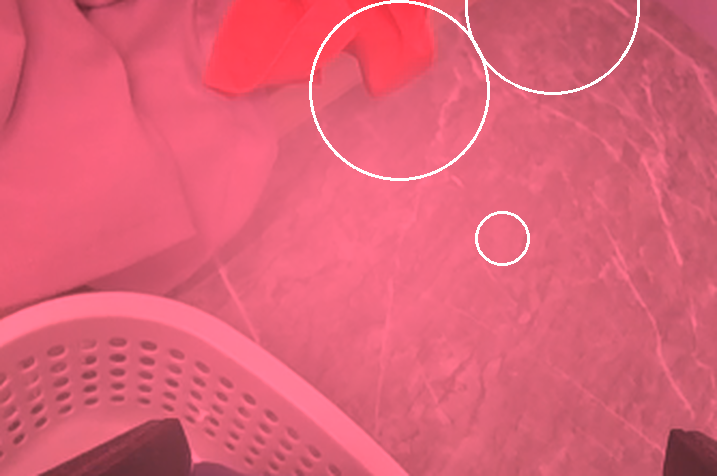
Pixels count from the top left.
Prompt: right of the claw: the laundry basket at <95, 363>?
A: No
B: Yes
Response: A

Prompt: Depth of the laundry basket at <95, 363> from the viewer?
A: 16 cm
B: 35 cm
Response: B

